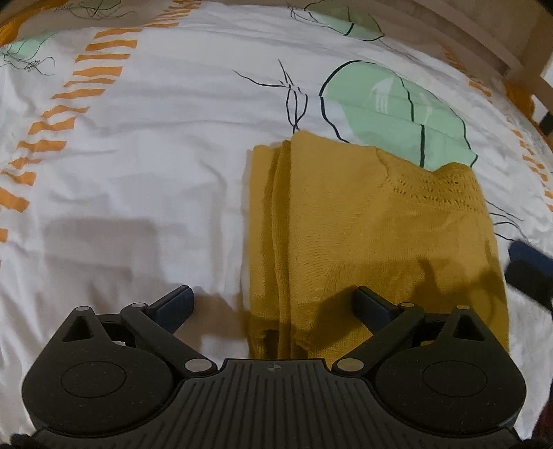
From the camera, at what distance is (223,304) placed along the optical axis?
138 mm

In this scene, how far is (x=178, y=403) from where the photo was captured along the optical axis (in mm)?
44

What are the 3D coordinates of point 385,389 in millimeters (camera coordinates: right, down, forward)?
(26, 36, 47)

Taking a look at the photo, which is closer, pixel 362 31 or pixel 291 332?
pixel 291 332

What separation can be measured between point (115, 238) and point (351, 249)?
148 mm

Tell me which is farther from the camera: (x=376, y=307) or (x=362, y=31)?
(x=362, y=31)

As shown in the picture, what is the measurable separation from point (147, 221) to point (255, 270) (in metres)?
0.078

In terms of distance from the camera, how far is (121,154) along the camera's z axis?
17.1 centimetres

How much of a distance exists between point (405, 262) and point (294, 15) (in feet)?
1.954

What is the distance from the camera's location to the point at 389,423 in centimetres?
3.7

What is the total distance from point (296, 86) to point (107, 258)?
10.52 inches

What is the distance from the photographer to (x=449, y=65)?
473 millimetres

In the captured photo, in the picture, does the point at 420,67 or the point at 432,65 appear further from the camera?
the point at 432,65

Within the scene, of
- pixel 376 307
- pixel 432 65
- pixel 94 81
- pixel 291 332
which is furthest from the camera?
pixel 432 65

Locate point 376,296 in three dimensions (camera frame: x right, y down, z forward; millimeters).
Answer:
(48, 30, 112)

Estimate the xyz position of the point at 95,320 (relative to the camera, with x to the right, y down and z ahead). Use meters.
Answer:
(-0.064, 0.032, 0.073)

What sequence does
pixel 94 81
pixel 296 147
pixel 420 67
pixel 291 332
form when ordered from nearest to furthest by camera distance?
pixel 291 332
pixel 296 147
pixel 94 81
pixel 420 67

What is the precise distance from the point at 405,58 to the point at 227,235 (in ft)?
1.667

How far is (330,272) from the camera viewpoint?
0.465 ft

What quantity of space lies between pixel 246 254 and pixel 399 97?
0.977 ft

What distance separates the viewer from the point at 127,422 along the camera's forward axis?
0.034 metres

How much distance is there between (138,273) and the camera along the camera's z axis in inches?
5.32

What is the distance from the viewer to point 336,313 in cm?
13.4
